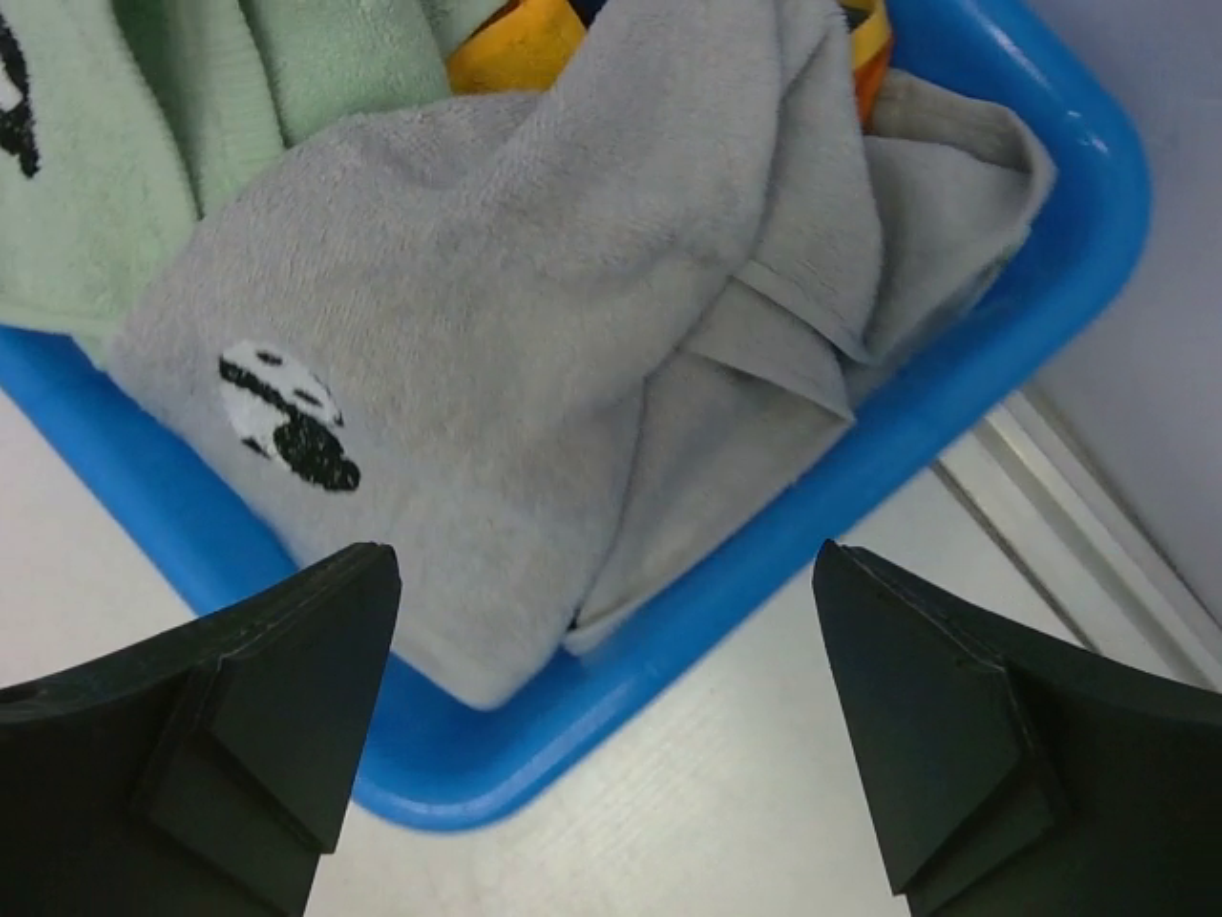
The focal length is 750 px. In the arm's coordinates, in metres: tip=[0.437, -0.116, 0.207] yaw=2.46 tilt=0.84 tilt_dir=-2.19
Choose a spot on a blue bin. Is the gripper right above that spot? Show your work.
Blue bin: pixel (764, 562)
Where the gripper would land: (614, 509)
Gap right in the picture: about 0.046 m
Gap up in the picture: about -0.015 m
Picture right, in the arm's axes = (cos(yaw), sin(yaw)) = (cos(2.46), sin(2.46)) = (-0.777, 0.630)
Picture up, in the arm's axes = (-sin(yaw), cos(yaw)) = (-0.630, -0.777)
Move = gap right * picture right + gap up * picture up = 0.046 * (-0.777, 0.630) + (-0.015) * (-0.630, -0.777) = (-0.026, 0.041) m
New position = tip + move = (0.437, -0.116) + (-0.026, 0.041) = (0.411, -0.075) m
Distance to move = sqrt((-0.026)^2 + 0.041^2) = 0.049 m
Lined up (within 0.02 m)? 0.049 >= 0.02, so no
